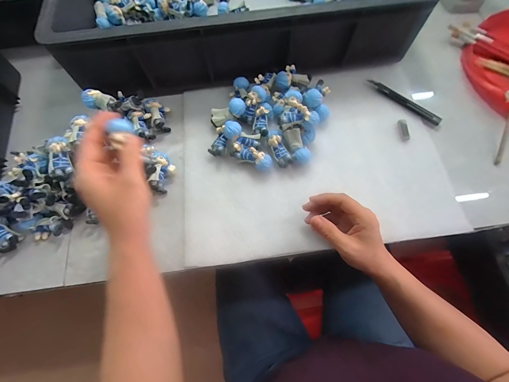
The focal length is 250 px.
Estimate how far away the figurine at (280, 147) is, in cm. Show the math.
Opposite edges: (271, 130), (287, 166)
Actual size ≈ 6.1 cm
Size in the image = √((287 − 271)² + (166 − 130)²) = 39 px
Depth = focal length × actual size / size in the image = 250 × 6.1 / 39 = 39.1 cm
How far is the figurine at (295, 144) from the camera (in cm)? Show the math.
Opposite edges: (289, 128), (305, 163)
Actual size ≈ 6.0 cm
Size in the image = √((305 − 289)² + (163 − 128)²) = 38 px
Depth = focal length × actual size / size in the image = 250 × 6.0 / 38 = 39.5 cm
